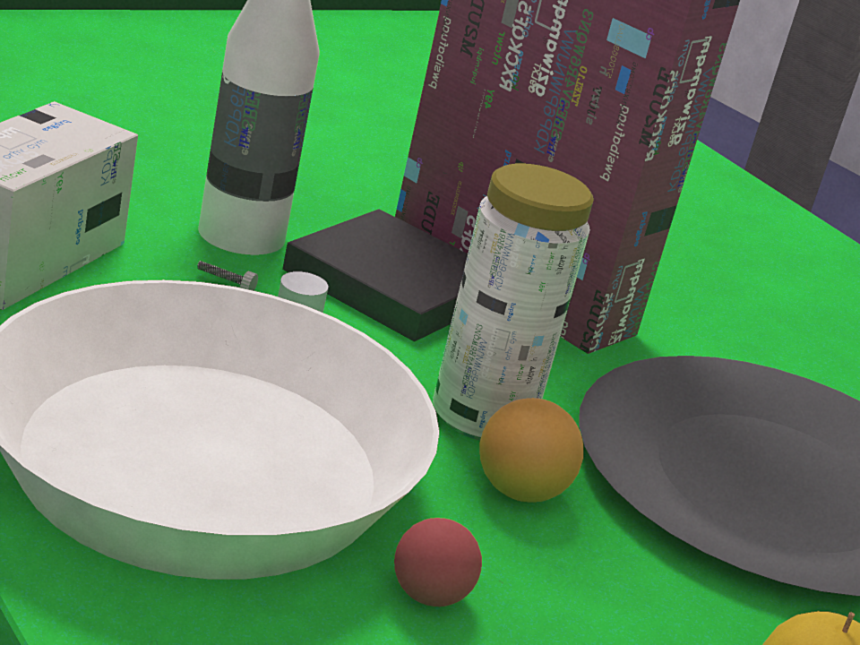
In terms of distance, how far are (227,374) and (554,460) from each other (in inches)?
7.99

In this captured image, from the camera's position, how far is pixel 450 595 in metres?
0.762

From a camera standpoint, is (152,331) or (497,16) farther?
(497,16)

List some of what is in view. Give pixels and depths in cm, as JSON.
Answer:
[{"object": "cap", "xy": [304, 289], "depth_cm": 100.0}, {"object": "bolt", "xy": [243, 281], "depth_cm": 101.3}]

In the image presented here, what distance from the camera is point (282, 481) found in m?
0.841

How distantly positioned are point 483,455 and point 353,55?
68.6 cm

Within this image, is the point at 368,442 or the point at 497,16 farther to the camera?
the point at 497,16

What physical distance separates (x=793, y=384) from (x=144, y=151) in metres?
0.499

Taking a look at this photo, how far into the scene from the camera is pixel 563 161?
1024mm

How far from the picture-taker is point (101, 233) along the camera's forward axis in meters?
1.014

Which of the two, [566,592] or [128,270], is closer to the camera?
[566,592]

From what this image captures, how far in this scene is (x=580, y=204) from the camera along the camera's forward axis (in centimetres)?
86.1

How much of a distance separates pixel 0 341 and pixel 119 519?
158mm

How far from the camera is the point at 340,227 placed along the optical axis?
42.79 inches

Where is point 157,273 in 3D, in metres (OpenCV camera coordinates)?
(-0.175, -0.031, 1.021)

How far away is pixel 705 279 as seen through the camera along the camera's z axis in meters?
1.189

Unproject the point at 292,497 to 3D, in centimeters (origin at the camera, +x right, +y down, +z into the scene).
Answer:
(-7.2, 9.1, 83.0)

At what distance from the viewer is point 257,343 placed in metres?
0.927
